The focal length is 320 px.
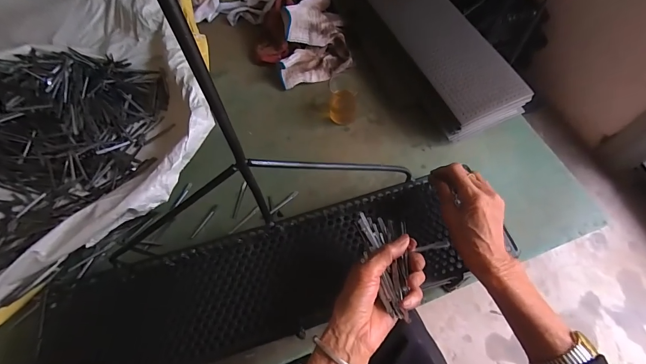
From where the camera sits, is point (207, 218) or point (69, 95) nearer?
point (207, 218)

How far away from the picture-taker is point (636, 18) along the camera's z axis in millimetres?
1044

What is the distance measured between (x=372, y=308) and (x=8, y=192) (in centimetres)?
65.6

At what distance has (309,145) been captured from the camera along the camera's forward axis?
0.596 metres

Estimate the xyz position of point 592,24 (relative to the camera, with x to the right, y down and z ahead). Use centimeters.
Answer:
(100.4, -58.8, 116.7)

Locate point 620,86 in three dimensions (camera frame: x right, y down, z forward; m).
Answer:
(1.055, -0.338, 1.112)

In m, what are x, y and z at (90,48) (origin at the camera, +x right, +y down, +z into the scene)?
(-0.507, -0.291, 0.710)

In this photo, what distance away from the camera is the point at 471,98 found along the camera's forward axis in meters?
0.548

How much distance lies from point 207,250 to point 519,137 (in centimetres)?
54.6

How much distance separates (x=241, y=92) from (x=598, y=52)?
133.0 cm

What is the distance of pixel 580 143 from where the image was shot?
129.1cm

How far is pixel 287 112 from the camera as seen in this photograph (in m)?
0.633

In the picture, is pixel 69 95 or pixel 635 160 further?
pixel 635 160

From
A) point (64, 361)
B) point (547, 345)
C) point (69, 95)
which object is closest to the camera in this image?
point (547, 345)

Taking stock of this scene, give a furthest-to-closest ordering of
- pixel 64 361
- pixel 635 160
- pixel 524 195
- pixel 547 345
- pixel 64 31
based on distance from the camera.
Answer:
pixel 635 160, pixel 64 31, pixel 524 195, pixel 64 361, pixel 547 345

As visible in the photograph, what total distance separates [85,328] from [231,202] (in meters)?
0.262

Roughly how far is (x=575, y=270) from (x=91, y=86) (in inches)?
57.08

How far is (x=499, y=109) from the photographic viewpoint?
545 millimetres

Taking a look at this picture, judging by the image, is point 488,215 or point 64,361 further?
point 64,361

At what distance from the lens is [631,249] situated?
1090 millimetres

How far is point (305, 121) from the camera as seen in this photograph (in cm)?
62.3

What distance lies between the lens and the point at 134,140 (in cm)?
61.6

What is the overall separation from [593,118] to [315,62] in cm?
119.2
